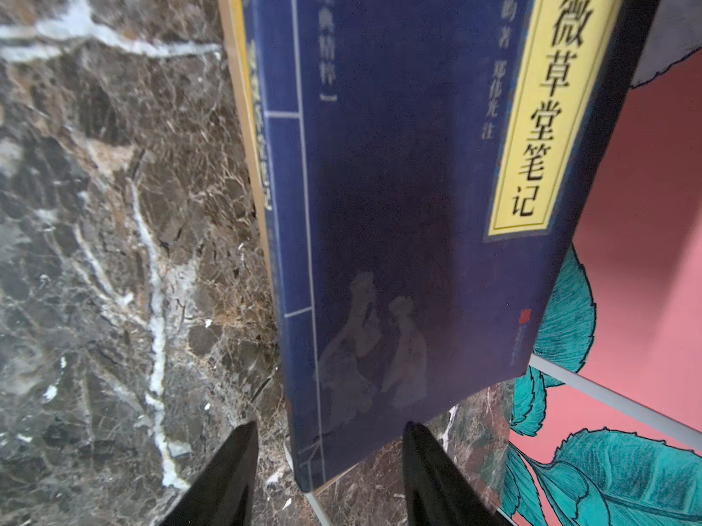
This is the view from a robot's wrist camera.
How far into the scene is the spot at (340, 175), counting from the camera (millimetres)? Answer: 91 millimetres
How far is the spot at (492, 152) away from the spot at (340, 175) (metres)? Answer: 0.062 metres
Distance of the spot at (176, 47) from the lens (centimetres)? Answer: 11.4 centimetres
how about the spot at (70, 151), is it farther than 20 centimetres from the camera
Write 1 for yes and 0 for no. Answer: 0
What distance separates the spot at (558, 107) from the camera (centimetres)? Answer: 12.0 centimetres
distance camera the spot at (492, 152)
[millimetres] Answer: 115 millimetres
